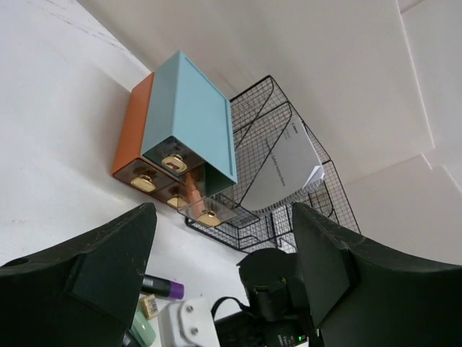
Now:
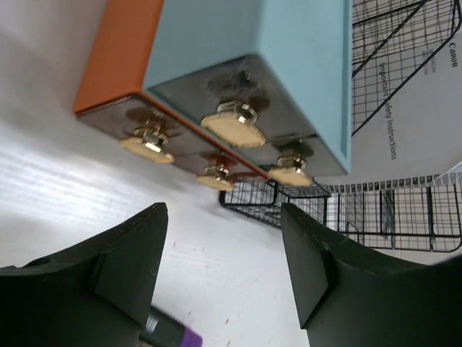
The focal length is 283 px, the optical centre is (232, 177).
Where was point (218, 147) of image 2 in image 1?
[172, 179]
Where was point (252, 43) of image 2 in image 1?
[171, 132]
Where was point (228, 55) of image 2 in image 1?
[165, 138]
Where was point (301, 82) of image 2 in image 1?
[195, 144]
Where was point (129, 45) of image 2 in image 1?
[133, 145]
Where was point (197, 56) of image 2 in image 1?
[157, 141]
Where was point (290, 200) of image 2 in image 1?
[240, 232]
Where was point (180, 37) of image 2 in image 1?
[151, 137]
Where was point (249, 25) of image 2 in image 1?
[170, 129]
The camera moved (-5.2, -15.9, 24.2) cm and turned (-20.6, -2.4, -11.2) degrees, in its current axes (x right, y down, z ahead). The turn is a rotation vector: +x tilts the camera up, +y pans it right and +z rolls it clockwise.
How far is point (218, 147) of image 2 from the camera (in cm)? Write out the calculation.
In image 1: (172, 179)
Lens distortion: small
Without the rotation = (172, 179) rotated by (20.6, 2.4, 11.2) degrees = (192, 62)
Shift in y = 62 - 147 = -85 px
Pixels from centre = 62 - 177 = -115 px
Depth = (focal length * move down - pixels from centre * move ahead) / shift = (283 * (-15.9) - (-115) * 24.2) / (-85) = (-4499.7 - (-2783)) / (-85) = -1716.7 / (-85) = 20.2 cm
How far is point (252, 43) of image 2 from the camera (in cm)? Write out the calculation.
In image 1: (171, 132)
Lens distortion: small
Without the rotation = (171, 132) rotated by (20.6, 2.4, 11.2) degrees = (198, 5)
Shift in x = 198 - 252 = -54 px
Pixels from centre = 198 - 232 = -34 px
Depth = (focal length * move right - pixels from centre * move ahead) / shift = (283 * (-5.2) - (-34) * 24.2) / (-54) = (-1471.6 - (-822.8)) / (-54) = -648.8 / (-54) = 12.0 cm
